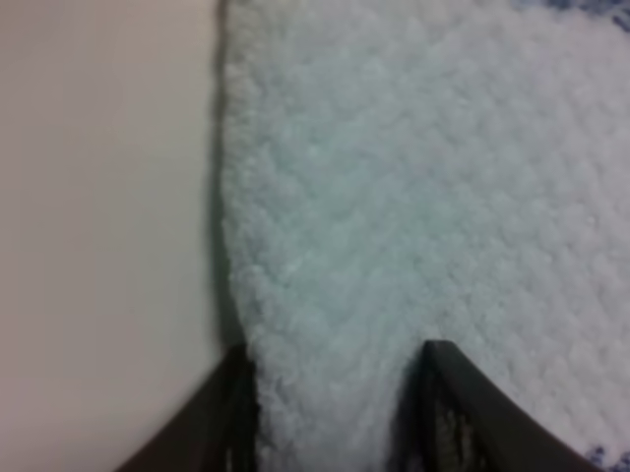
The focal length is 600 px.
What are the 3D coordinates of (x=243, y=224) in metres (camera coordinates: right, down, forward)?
(-0.013, -0.002, 0.110)

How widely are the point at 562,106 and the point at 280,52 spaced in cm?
6.1

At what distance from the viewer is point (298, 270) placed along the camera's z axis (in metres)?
0.109

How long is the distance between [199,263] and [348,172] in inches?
1.31

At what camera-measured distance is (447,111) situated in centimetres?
12.0

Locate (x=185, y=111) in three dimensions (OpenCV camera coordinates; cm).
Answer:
(-2.4, -2.3, 11.0)

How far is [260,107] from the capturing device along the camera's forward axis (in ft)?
0.362

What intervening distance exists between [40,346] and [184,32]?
0.204 feet

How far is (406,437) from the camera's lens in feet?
0.375

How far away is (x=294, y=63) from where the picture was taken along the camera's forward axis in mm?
111

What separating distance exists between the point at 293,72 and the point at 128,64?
2.9 cm

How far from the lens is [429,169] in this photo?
119 mm

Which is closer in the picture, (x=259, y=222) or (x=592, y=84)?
(x=259, y=222)

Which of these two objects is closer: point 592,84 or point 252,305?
point 252,305

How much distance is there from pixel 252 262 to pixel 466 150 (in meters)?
0.049

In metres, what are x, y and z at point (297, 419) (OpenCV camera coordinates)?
(-0.003, 0.032, 0.106)

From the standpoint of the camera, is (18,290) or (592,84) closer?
(18,290)

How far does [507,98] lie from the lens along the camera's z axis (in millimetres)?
123

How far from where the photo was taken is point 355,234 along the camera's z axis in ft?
0.372

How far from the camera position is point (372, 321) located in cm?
11.3

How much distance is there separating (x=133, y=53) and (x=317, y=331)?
0.059 metres
